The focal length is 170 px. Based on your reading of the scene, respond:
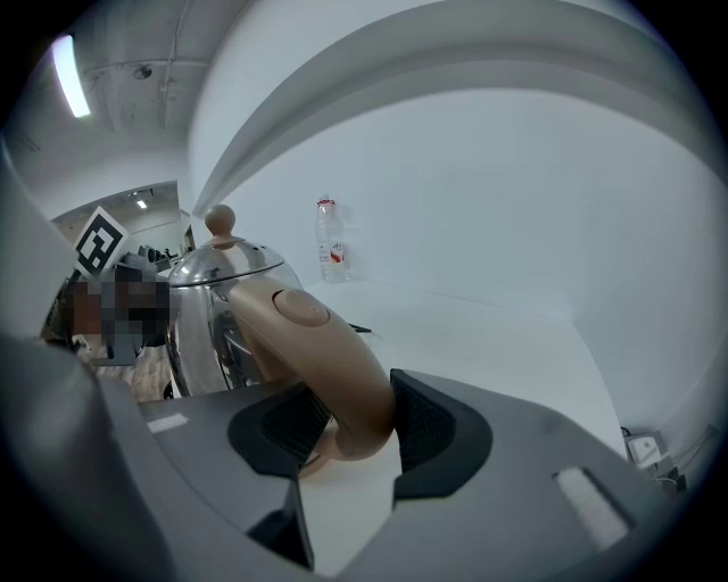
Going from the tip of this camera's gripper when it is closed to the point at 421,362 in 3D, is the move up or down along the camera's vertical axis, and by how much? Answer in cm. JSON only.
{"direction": "down", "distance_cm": 7.6}

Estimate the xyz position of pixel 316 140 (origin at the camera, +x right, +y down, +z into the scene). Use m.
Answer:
(-0.171, -0.528, 0.489)

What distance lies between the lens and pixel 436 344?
0.307 metres

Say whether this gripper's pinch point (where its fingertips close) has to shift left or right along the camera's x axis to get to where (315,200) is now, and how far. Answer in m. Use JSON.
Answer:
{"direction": "left", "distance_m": 0.179}

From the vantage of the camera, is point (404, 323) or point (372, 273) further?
point (372, 273)

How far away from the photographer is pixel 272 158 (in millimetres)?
644

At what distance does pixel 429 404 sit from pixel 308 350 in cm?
5.7

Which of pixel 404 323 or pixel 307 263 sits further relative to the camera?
pixel 307 263

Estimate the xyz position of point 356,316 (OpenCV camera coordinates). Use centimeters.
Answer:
(-2.0, 6.9, 41.4)

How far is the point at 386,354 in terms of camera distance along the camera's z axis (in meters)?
0.304

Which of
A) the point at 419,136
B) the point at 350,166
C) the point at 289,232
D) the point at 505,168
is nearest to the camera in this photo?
the point at 505,168

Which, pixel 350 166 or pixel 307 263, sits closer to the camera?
pixel 350 166

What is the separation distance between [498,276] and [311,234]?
0.668 meters

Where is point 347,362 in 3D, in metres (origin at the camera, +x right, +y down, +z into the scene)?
(-0.008, 0.034, 0.075)

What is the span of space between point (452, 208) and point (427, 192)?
74 millimetres

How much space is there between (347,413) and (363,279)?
545 millimetres

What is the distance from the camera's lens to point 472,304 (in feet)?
1.329

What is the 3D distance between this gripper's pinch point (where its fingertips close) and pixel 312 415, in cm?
4.0

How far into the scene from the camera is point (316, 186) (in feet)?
1.870

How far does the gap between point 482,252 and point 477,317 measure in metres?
0.156

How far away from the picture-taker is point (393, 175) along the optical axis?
16.23 inches

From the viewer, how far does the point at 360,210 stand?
513 mm

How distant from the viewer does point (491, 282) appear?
37.2 cm

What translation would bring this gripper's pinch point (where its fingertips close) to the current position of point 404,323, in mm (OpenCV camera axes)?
(96, 26, 268)

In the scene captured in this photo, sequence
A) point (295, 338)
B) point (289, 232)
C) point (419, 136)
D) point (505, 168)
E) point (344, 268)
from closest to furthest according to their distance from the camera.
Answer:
1. point (295, 338)
2. point (505, 168)
3. point (419, 136)
4. point (344, 268)
5. point (289, 232)

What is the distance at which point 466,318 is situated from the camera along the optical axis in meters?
0.358

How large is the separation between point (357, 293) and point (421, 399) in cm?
45.5
